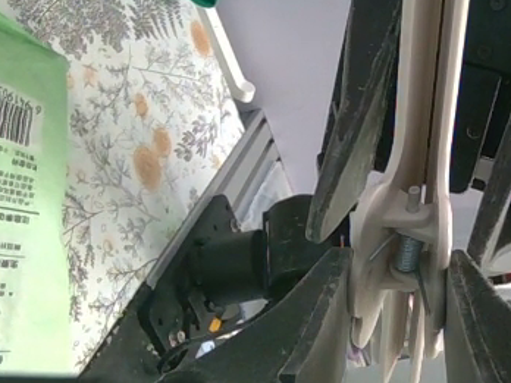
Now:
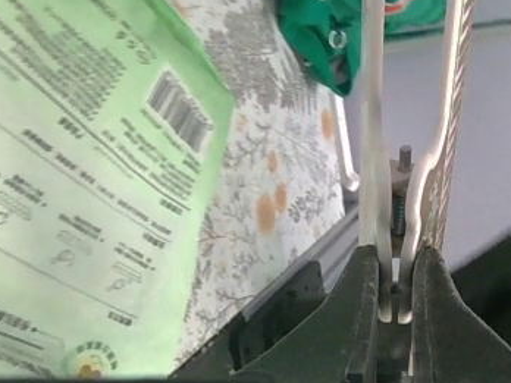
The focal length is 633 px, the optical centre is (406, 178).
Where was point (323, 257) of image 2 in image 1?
[229, 187]
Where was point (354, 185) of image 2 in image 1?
[248, 96]
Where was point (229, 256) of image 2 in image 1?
[114, 229]
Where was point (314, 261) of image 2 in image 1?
[219, 195]
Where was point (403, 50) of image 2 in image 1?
out of view
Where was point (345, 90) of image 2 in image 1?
out of view
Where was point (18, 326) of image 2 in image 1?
out of view
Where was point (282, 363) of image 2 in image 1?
on the gripper
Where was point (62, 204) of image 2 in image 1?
out of view
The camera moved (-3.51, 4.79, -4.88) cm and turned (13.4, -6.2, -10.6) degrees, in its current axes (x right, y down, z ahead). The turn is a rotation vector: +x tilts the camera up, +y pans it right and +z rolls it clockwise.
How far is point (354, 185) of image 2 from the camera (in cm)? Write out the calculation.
Same point in image 1: (248, 96)
Lens distortion: small
Corrected for the turn = (248, 96) rotated by (-13.4, 6.2, 10.6) degrees = (324, 223)
Disparity in y = 223 - 185 = 38 px
Pixels from centre = 223 - 178 = 45 px
Depth = (focal length * move down - pixels from centre * move ahead) / disparity = (633 * 4.79 - 45 * (-4.88)) / 38 = (3032.07 - (-219.6)) / 38 = 3251.67 / 38 = 85.6 cm
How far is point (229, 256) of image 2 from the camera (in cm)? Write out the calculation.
Same point in image 1: (114, 229)
Lens distortion: small
Corrected for the turn = (114, 229) rotated by (-13.4, 6.2, 10.6) degrees = (167, 328)
Disparity in y = 328 - 256 = 72 px
Pixels from centre = 328 - 178 = 150 px
Depth = (focal length * move down - pixels from centre * move ahead) / disparity = (633 * 4.79 - 150 * (-4.88)) / 72 = (3032.07 - (-732)) / 72 = 3764.07 / 72 = 52.3 cm
